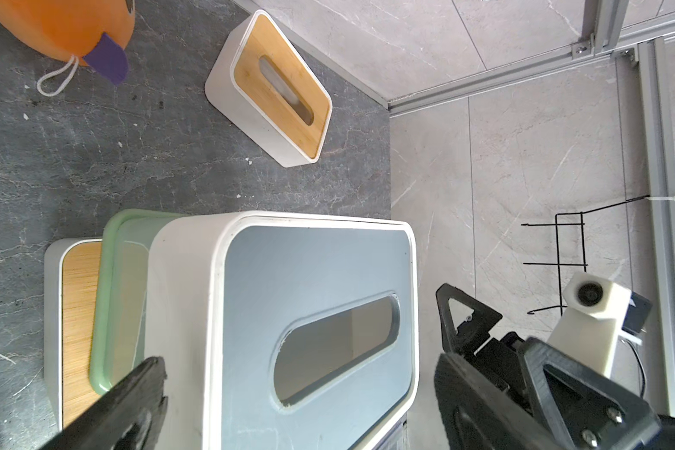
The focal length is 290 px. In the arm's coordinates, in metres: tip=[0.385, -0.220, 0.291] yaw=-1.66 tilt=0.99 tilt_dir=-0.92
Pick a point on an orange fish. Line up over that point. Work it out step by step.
Orange fish: at (63, 4)
Spot straight below the gripper: (253, 357)
Gap right in the picture ≈ -0.050 m
Gap up in the picture ≈ 0.199 m
Picture right, in the arm's axes = (cos(yaw), sin(yaw)) = (cos(-1.66), sin(-1.66)) = (-0.089, -0.996)
Picture up, in the arm's axes = (-sin(yaw), cos(yaw)) = (0.996, -0.089)
Move = gap right * picture right + gap up * picture up = -0.050 * (-0.089, -0.996) + 0.199 * (0.996, -0.089) = (0.203, 0.032) m
New position = tip + move = (0.385, -0.220) + (0.203, 0.032) = (0.588, -0.188) m
Length of the move = sqrt(0.203^2 + 0.032^2) = 0.206 m
Lined up to begin with (within 0.02 m)? 0.206 >= 0.02, so no
